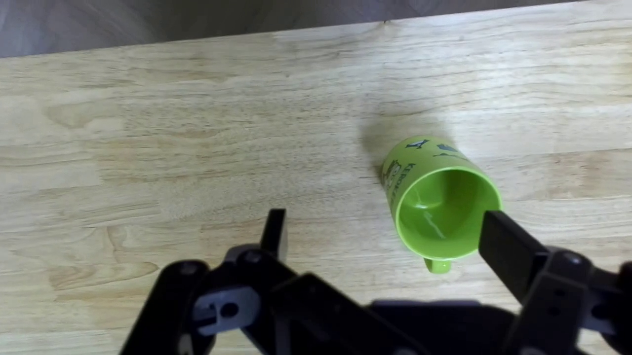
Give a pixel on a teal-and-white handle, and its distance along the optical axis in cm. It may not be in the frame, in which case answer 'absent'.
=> absent
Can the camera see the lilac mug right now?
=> no
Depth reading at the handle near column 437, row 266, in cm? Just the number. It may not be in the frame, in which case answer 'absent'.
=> 33.0
